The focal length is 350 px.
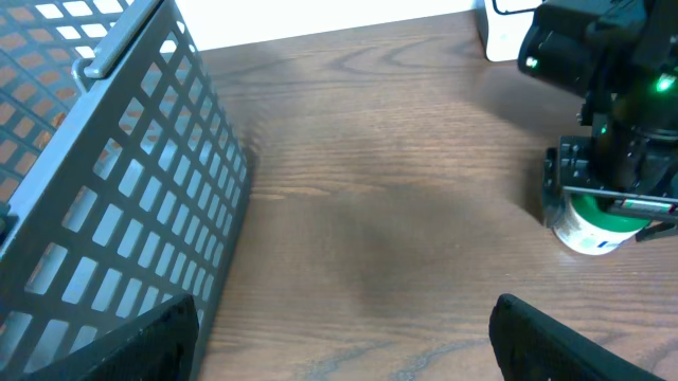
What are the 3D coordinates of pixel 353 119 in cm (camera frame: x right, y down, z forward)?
(1.8, -10.6, 50.9)

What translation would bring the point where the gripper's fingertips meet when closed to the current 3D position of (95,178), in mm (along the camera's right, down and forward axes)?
(-149, -41, 113)

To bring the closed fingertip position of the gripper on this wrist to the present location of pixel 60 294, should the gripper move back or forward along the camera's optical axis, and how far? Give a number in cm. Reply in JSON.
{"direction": "forward", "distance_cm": 9.4}

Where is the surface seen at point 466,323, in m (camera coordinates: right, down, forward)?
(0.128, 0.136, 0.350)

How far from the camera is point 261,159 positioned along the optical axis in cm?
49.9

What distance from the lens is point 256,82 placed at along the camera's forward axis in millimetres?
585

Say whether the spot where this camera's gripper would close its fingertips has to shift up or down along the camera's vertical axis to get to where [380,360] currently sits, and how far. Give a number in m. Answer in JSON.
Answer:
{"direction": "down", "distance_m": 0.138}

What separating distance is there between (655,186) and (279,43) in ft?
1.892

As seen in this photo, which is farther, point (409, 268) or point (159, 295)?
point (409, 268)

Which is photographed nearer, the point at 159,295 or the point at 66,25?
the point at 159,295

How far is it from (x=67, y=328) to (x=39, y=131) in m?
0.327

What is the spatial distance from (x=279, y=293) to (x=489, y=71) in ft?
1.421

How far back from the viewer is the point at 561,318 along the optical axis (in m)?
0.338

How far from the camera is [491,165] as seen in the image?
1.422 feet

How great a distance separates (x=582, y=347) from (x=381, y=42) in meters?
0.589

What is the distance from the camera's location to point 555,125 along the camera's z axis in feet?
1.467

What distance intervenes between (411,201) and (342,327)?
0.555ft

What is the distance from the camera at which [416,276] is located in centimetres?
38.0

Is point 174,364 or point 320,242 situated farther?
point 320,242

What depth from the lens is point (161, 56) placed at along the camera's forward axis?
0.255 metres

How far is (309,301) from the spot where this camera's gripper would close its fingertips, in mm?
306

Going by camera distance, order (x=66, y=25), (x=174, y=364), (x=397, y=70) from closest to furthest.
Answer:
(x=174, y=364)
(x=66, y=25)
(x=397, y=70)

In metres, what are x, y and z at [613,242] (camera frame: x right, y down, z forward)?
(0.260, 0.050, 0.325)

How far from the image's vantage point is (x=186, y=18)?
609 millimetres

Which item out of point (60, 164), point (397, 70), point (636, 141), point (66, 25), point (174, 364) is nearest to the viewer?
point (174, 364)

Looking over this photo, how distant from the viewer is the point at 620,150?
9.78 inches

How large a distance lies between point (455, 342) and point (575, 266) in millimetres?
152
